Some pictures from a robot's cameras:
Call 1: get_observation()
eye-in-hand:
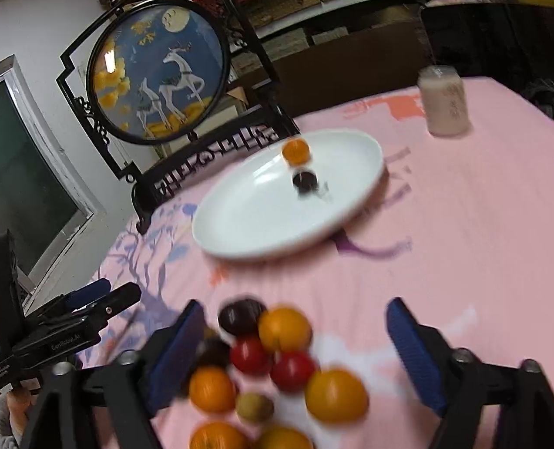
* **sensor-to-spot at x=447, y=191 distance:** 8.8 inches.
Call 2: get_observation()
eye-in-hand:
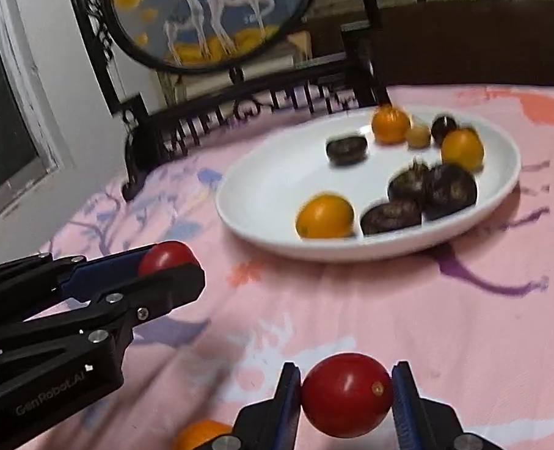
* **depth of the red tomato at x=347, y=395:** 3.9 inches.
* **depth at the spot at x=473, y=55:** 35.8 inches.
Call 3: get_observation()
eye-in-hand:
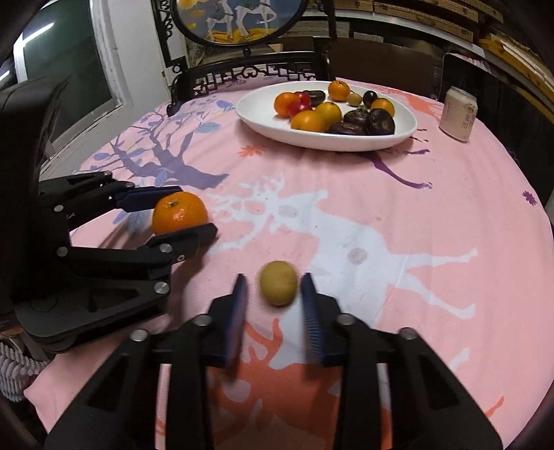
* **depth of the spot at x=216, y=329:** 3.0 inches.
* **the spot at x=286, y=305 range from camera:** 4.7 inches.
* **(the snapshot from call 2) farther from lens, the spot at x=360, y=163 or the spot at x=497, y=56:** The spot at x=497, y=56.
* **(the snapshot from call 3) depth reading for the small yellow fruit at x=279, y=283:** 4.4 inches.
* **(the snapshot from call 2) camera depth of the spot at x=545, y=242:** 7.8 inches.
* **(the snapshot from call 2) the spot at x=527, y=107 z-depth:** 15.6 inches.
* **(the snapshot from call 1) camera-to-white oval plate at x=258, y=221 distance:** 12.9 inches.
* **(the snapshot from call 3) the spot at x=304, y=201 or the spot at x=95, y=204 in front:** The spot at x=95, y=204.
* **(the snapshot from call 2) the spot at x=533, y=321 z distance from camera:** 6.1 inches.
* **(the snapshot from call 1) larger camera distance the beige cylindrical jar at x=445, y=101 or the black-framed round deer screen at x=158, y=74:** The black-framed round deer screen.
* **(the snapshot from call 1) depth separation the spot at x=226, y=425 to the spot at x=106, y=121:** 12.3 inches.
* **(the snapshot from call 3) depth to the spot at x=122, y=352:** 2.1 inches.
